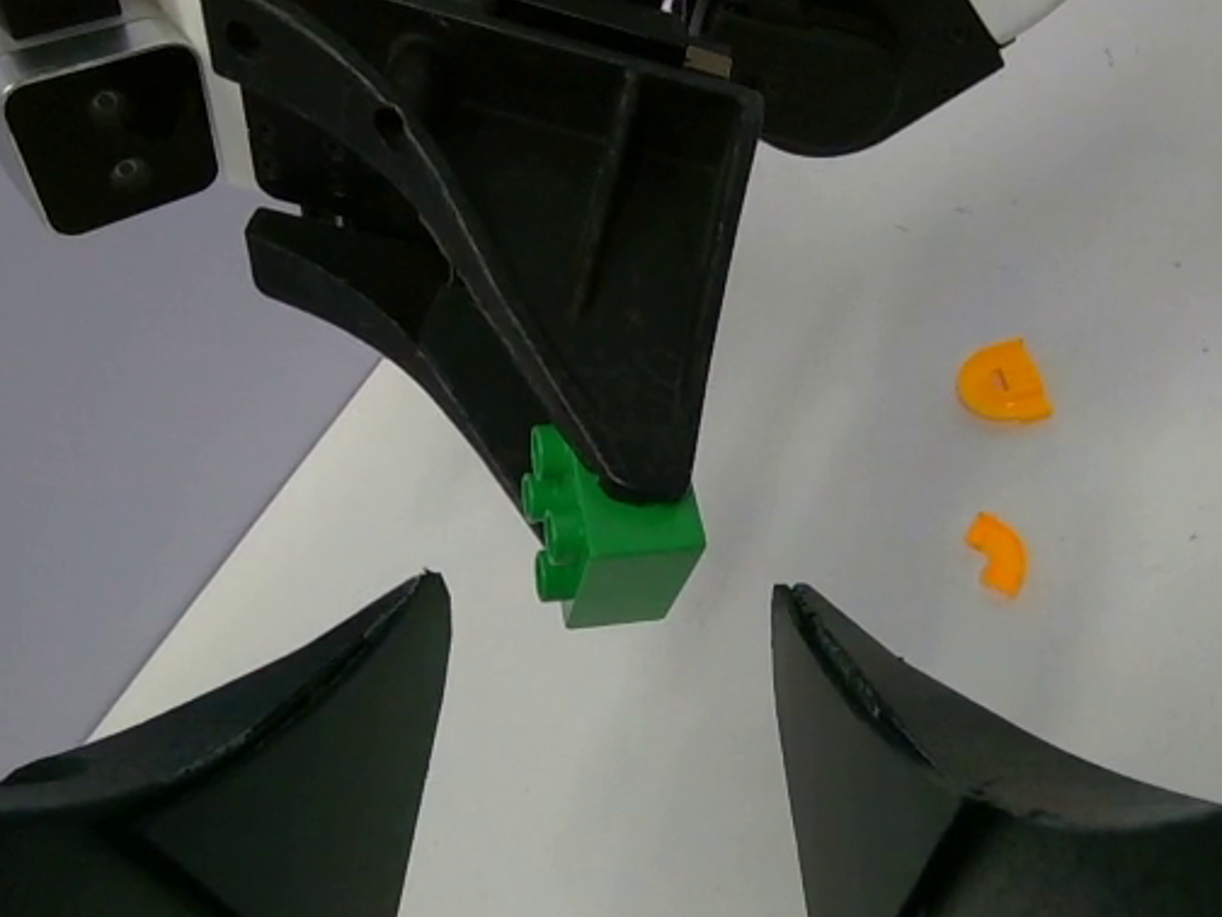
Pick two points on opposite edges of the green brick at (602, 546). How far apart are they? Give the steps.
Real size ≈ 3.0 cm
Edges: (522, 509), (682, 584)
Size in the image = √((682 - 522)² + (584 - 509)²) = 177 px
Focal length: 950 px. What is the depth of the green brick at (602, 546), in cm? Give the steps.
Distance from the camera = focal length × real size / size in the image = 950 × 3.0 / 177 = 16.1 cm
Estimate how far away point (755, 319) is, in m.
0.573
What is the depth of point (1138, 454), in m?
0.452
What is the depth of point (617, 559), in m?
0.149
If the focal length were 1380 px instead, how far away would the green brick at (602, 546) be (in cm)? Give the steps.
Distance from the camera = focal length × real size / size in the image = 1380 × 3.0 / 177 = 23.4 cm
